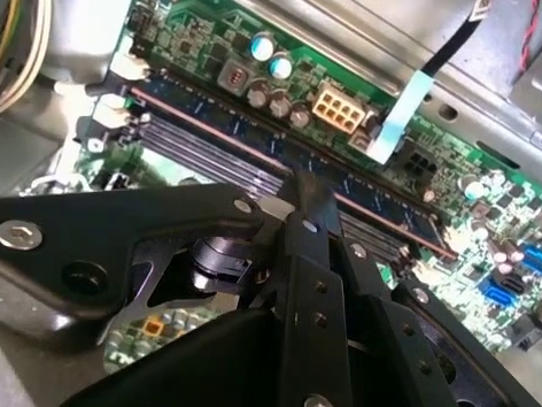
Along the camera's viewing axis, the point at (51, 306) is 6.4 cm out.
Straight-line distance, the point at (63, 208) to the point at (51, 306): 2.3 cm.
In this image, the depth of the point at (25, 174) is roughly 18.2 cm.
